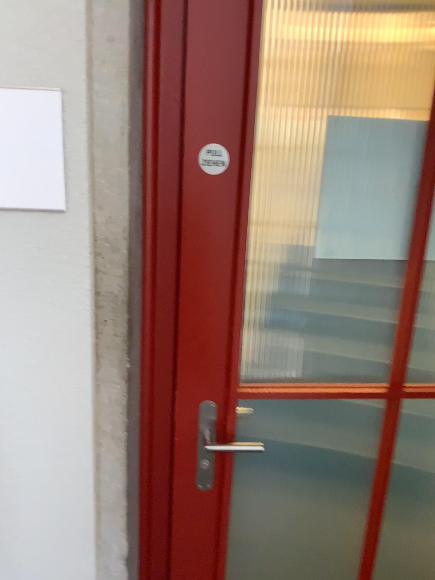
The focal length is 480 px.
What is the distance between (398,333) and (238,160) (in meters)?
0.53

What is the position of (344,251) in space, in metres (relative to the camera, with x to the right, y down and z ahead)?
(0.29, -0.07, 1.08)

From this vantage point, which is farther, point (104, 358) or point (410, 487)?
point (410, 487)

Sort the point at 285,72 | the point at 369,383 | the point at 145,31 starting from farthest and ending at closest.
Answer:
the point at 369,383
the point at 285,72
the point at 145,31

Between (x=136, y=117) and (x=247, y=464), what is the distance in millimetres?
815

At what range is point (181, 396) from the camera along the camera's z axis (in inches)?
42.5

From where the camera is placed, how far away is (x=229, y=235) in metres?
0.99

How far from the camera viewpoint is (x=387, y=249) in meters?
1.09

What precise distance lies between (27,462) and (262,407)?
53 cm

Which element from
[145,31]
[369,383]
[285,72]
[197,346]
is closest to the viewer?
[145,31]

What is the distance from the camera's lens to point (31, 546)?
108cm

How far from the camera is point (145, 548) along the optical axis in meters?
1.19

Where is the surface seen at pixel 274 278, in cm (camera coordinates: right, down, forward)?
(13, -1, 109)

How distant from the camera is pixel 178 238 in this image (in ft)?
3.27

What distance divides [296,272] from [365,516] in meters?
0.64

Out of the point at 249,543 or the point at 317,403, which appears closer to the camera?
the point at 317,403

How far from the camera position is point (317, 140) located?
998 mm

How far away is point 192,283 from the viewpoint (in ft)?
3.33

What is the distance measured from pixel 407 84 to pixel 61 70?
2.21 feet

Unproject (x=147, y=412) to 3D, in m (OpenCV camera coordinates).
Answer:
(-0.16, 0.29, 1.10)

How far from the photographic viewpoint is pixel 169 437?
1.12 m

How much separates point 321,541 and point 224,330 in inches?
25.2

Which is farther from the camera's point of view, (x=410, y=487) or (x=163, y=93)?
(x=410, y=487)
